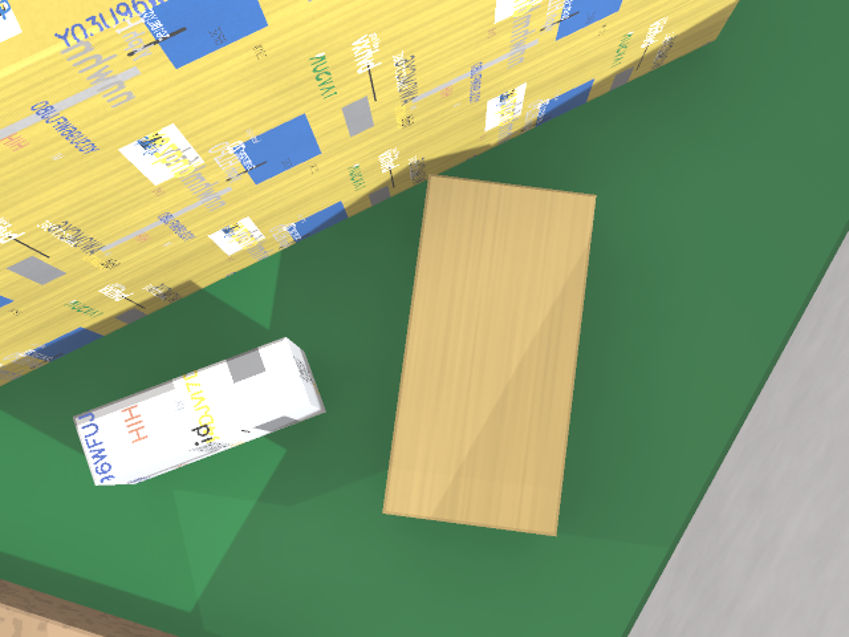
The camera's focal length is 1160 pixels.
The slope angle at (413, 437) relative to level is 0°.
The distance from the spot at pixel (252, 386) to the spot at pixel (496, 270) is 7.2 centimeters.
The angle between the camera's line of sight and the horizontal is 82°.
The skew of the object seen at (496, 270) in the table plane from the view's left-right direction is 82°.
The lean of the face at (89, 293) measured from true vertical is 0°.
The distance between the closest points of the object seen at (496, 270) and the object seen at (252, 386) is 2.2 centimeters.
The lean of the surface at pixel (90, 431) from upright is 90°.
